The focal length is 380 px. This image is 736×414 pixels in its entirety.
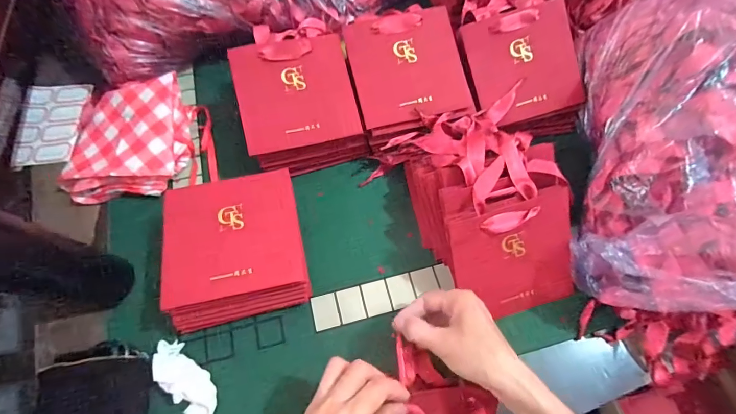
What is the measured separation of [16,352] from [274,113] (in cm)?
35.7

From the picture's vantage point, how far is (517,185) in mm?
407

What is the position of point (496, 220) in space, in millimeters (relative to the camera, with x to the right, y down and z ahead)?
(139, 15, 407)

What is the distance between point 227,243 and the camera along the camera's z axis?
16.52 inches

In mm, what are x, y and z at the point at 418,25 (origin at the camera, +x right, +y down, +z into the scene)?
(65, -233, 486)

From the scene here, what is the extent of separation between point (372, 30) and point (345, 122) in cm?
12.1

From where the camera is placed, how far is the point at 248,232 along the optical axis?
42.9 centimetres

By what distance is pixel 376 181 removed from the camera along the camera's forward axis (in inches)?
20.46

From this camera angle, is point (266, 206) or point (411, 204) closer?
point (266, 206)

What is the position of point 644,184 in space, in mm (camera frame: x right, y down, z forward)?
(281, -23, 377)

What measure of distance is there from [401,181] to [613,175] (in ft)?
0.81

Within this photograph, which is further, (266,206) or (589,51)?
(589,51)

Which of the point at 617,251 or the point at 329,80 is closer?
the point at 617,251

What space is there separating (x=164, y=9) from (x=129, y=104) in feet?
0.43

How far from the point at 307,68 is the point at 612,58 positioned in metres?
0.38

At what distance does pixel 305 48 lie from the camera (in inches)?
18.97

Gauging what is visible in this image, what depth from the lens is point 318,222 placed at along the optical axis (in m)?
0.50

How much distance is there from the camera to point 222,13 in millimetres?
533

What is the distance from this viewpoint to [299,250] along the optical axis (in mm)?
453

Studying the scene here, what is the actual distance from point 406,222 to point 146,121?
0.36 m

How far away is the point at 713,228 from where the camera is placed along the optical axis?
358mm
